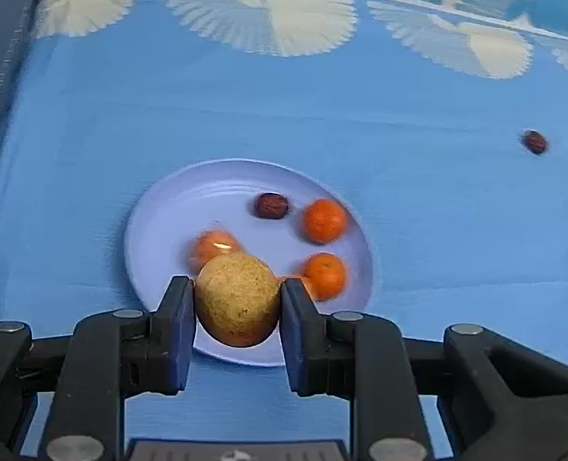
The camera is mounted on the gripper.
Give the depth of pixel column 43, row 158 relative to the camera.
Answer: 46.9 centimeters
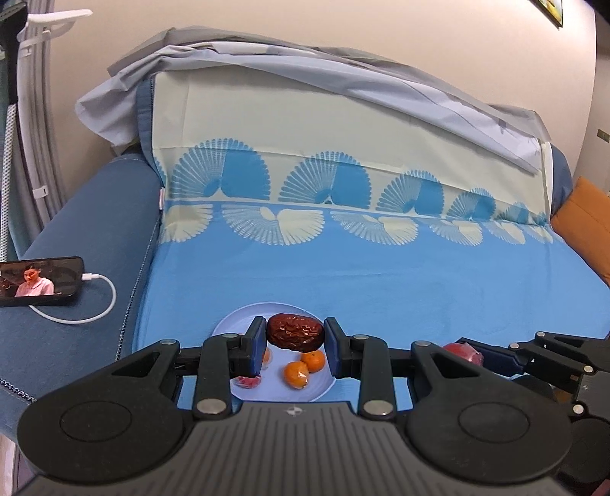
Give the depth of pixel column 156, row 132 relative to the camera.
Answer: 62.4 centimeters
